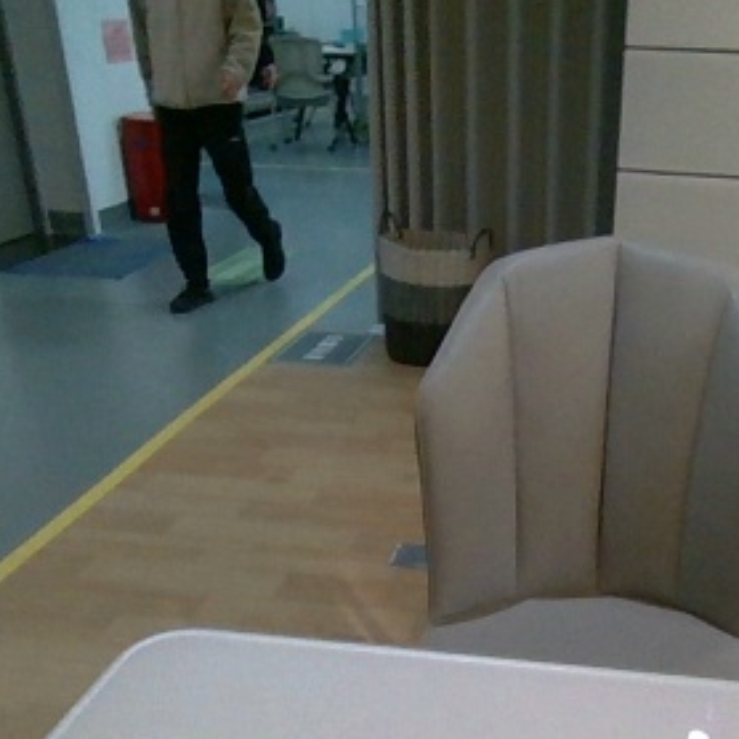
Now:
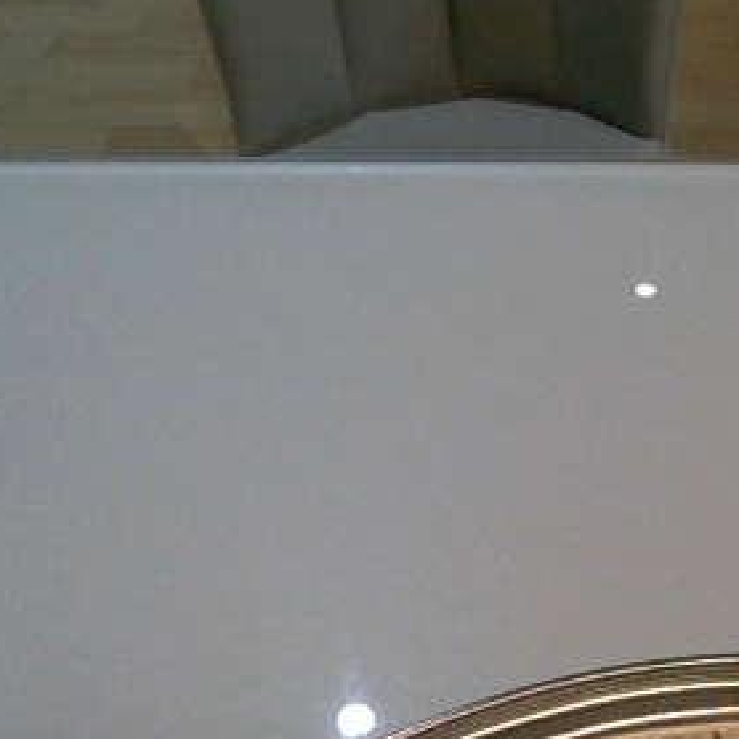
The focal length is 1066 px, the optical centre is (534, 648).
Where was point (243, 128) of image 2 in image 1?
[435, 604]
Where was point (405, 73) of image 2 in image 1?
[560, 575]
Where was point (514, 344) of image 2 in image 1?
out of view
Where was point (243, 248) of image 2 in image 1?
[518, 716]
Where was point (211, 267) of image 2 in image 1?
[498, 726]
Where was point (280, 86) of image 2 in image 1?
[469, 578]
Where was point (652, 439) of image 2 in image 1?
out of view
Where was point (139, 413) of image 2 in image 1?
out of view
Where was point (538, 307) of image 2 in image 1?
out of view
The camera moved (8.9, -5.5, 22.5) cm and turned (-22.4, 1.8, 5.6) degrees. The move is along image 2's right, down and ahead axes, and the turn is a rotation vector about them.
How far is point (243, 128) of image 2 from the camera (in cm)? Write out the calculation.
Match in image 1: (435, 604)
Lens distortion: small
Without the rotation = (435, 604) rotated by (22.4, -1.8, -5.6) degrees = (363, 169)
Shift in x = 363 - 243 = 120 px
Pixels from centre = 363 - 534 = -171 px
Depth = (focal length * move right - pixels from centre * move ahead) / shift = (1066 * 8.9 - (-171) * 22.5) / 120 = (9487.4 - (-3847.5)) / 120 = 13334.9 / 120 = 111.1 cm
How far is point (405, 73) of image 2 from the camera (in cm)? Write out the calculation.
Match in image 1: (560, 575)
Lens distortion: small
Without the rotation = (560, 575) rotated by (22.4, -1.8, -5.6) degrees = (497, 121)
Shift in x = 497 - 405 = 92 px
Pixels from centre = 497 - 534 = -37 px
Depth = (focal length * move right - pixels from centre * move ahead) / shift = (1066 * 8.9 - (-37) * 22.5) / 92 = (9487.4 - (-832.5)) / 92 = 10319.9 / 92 = 112.2 cm
